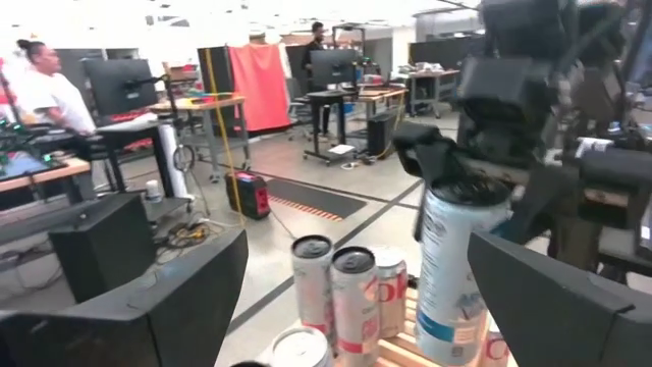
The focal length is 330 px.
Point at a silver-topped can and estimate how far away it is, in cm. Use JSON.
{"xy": [354, 270], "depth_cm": 38.0}
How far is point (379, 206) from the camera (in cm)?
325.3
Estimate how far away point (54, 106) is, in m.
2.867
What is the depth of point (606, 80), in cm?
32.6
